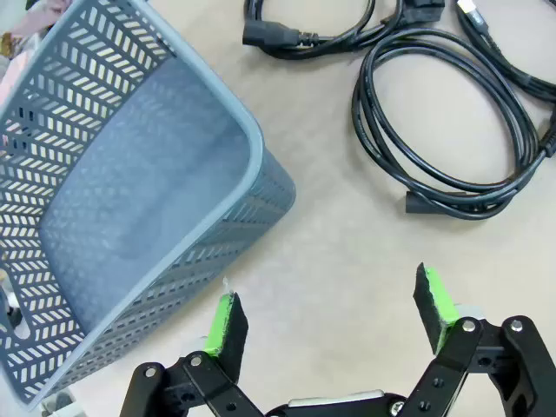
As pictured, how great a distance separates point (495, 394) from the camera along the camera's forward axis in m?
0.193

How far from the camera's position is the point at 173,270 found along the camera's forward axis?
0.139 meters

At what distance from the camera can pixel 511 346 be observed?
0.073 meters

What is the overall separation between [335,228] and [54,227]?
0.326 meters

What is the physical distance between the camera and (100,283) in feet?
0.952

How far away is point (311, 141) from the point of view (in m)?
0.247

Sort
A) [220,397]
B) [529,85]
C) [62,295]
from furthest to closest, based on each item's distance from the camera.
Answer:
[62,295], [529,85], [220,397]

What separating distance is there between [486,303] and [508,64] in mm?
199

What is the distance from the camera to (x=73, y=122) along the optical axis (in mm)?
263

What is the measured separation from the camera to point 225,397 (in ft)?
0.240

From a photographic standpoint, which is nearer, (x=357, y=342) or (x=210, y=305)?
(x=357, y=342)

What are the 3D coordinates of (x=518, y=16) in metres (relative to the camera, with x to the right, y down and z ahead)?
(0.237, -0.195, 0.200)

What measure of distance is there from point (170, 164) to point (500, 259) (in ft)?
0.959

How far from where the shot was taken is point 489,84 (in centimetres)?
20.5

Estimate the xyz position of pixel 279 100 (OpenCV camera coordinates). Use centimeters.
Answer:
(0.0, -9.6, 25.6)

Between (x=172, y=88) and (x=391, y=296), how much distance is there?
26.9 centimetres

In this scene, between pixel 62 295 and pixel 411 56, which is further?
pixel 62 295

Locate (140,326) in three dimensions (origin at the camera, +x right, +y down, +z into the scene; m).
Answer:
(-0.098, 0.079, 0.198)

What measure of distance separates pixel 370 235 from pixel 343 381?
121 millimetres

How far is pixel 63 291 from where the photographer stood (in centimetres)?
30.6

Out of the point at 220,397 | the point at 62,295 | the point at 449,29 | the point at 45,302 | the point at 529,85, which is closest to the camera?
the point at 220,397

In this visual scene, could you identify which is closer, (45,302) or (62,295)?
(45,302)

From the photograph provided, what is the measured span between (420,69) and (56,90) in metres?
0.320
